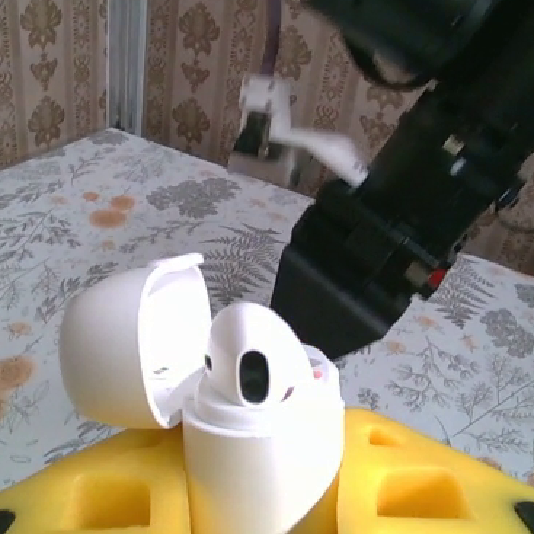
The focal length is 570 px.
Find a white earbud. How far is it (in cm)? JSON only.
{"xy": [255, 361], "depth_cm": 6.8}
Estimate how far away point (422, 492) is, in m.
0.07
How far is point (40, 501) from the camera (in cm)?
6.3
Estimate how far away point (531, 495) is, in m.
0.06
